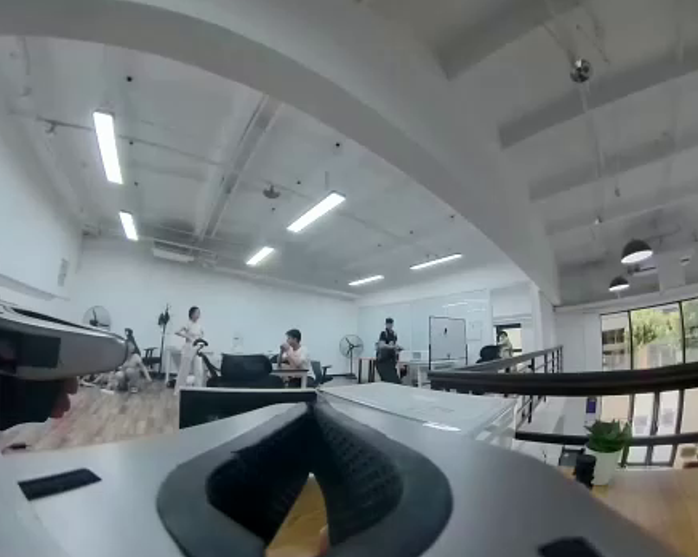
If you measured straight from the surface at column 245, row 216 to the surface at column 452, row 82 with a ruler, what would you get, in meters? 4.483 m
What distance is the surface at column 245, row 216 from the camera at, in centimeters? 494.2 cm
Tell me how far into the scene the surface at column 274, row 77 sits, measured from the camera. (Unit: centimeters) 89.6 cm
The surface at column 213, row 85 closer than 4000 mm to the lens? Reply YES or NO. YES
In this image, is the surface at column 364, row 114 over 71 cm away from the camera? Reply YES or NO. YES
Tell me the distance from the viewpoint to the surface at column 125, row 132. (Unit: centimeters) 224.3 cm
